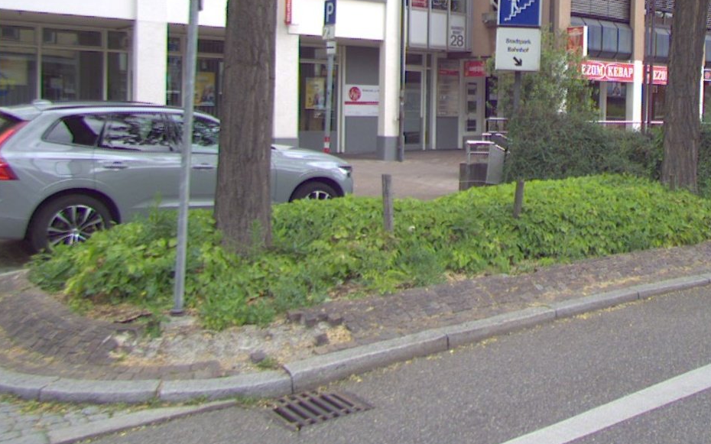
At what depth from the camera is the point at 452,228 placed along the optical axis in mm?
7139

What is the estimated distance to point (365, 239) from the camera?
6.69m

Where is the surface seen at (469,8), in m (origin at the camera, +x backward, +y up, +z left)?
(-22.76, 6.31, -3.52)

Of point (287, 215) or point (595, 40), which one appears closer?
point (287, 215)

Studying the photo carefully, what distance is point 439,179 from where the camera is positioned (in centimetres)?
1596

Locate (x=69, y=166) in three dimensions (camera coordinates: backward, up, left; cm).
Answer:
(-849, 58, 291)

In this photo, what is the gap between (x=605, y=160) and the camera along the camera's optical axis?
11.6 metres

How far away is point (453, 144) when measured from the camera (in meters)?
24.7

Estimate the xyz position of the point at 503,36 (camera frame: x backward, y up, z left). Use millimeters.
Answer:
(-12623, 3051, -2537)

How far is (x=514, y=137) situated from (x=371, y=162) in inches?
306

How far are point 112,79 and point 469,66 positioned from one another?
10.2m

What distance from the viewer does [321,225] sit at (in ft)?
22.1

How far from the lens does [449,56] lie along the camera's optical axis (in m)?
24.3

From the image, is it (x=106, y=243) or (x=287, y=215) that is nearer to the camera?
(x=106, y=243)

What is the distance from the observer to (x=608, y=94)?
24607 mm

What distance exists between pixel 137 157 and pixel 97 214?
0.71 meters

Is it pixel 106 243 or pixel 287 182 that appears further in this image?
pixel 287 182

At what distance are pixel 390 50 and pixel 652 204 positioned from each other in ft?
42.7

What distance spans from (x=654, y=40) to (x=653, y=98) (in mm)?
962

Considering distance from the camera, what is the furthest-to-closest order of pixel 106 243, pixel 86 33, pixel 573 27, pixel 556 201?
pixel 86 33 > pixel 573 27 > pixel 556 201 > pixel 106 243

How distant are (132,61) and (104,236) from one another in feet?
35.0

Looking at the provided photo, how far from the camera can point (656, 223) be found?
7559 mm

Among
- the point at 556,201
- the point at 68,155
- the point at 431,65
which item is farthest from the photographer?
the point at 431,65
